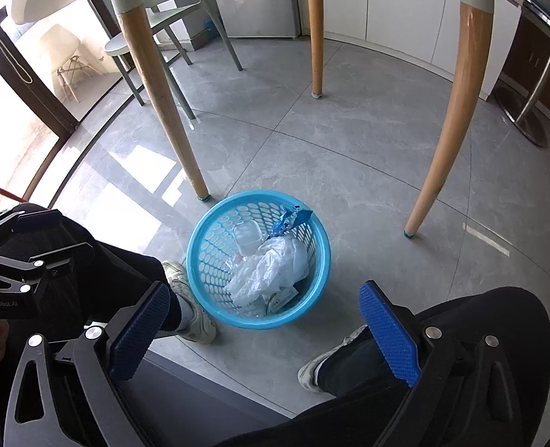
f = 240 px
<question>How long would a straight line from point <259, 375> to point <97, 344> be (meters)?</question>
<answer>0.618 meters</answer>
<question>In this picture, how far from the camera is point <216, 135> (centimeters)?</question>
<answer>89.2 centimeters</answer>
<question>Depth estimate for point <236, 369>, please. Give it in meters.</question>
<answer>0.571 meters</answer>
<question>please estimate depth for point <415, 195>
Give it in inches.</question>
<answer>27.3 inches</answer>
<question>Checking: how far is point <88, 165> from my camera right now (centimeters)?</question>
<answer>98.0 centimeters</answer>
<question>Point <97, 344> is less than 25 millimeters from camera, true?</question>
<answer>No</answer>
